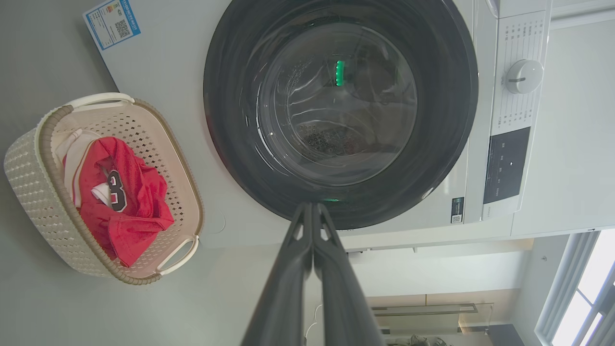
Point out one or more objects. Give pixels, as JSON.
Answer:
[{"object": "door", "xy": [456, 96]}, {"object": "basket", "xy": [29, 163]}]

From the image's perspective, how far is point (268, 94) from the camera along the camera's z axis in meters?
0.44
